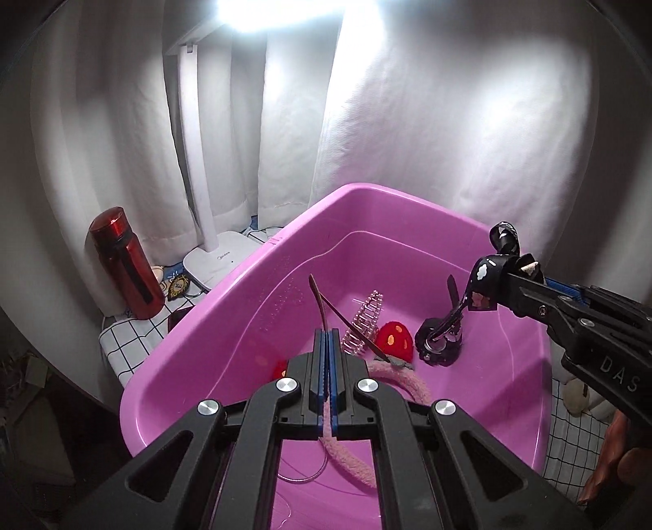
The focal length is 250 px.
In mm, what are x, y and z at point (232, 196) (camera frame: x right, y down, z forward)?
(-184, -149, 450)

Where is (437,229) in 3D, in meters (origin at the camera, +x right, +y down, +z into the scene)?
(0.138, -0.054, 0.288)

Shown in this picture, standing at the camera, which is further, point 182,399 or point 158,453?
point 182,399

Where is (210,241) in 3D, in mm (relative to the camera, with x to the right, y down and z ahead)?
(-218, -58, 431)

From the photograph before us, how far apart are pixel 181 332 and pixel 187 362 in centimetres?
2.1

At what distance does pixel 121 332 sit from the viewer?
30.1cm

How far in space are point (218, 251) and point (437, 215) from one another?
1.247ft

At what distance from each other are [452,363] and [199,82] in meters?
0.56

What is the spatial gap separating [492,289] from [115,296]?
48.3 cm

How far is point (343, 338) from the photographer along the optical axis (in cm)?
32.3

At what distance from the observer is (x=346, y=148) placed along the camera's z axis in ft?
0.86

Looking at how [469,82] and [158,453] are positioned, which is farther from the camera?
[469,82]

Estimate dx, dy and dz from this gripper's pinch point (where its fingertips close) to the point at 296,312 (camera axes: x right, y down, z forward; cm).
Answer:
(-3.3, 0.8, 14.3)

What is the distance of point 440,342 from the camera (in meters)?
0.32

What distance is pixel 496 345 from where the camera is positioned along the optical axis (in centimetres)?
21.9

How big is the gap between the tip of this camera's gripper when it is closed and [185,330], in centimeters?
8.9

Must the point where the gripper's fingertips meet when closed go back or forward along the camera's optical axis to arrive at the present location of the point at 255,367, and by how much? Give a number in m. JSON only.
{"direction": "forward", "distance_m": 0.094}

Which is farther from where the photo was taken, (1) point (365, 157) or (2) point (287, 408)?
(1) point (365, 157)

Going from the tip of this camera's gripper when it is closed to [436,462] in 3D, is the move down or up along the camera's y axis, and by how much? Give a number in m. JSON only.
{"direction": "down", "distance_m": 0.020}

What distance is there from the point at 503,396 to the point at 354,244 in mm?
262

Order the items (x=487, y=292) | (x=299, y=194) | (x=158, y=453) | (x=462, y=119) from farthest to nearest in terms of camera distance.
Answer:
(x=299, y=194) → (x=462, y=119) → (x=487, y=292) → (x=158, y=453)

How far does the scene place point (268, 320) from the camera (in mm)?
226

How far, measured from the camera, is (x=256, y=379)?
23.2 centimetres

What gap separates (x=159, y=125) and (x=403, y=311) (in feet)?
1.53

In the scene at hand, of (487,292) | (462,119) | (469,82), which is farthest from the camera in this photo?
(462,119)

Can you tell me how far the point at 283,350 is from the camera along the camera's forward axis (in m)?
0.27

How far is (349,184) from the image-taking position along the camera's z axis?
0.971ft
